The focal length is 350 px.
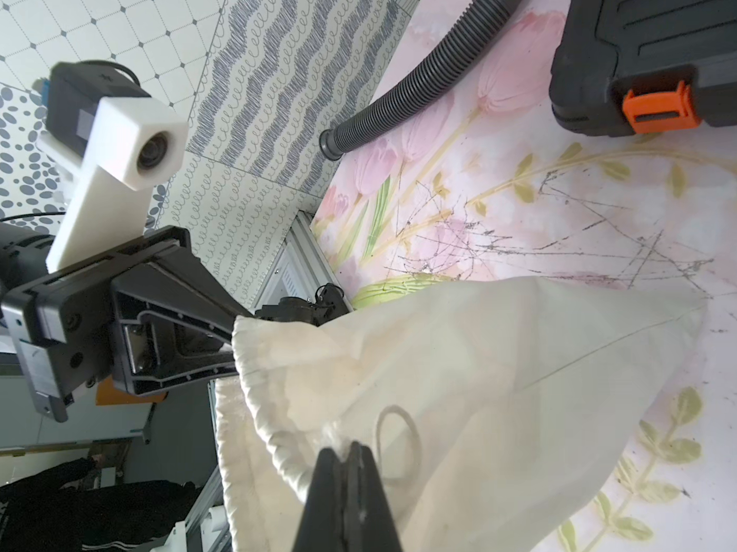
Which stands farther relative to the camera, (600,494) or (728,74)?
(600,494)

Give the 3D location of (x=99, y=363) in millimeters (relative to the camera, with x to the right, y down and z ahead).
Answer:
(-136, 41, 170)

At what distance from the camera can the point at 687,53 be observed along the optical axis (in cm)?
23.3

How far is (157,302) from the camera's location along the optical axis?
0.161m

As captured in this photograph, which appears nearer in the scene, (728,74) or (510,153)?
(728,74)

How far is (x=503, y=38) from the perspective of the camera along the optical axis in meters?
0.429

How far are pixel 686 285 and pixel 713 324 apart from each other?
0.029 m

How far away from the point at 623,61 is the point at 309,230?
0.547 m

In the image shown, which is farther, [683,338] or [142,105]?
[683,338]

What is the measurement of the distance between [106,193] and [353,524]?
0.548 ft

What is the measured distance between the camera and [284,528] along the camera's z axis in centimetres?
14.3

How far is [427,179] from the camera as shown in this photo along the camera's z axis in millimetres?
490

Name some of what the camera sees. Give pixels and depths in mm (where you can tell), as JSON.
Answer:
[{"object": "black corrugated hose", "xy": [419, 89], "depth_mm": 474}, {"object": "thin white cord", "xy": [398, 450]}]

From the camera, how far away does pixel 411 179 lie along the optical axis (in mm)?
514

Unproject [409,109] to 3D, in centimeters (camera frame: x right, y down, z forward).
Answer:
(5.6, -22.0, 50.1)

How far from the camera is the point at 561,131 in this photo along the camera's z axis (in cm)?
36.5

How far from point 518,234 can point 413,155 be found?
0.662 ft

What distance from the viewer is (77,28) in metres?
0.427
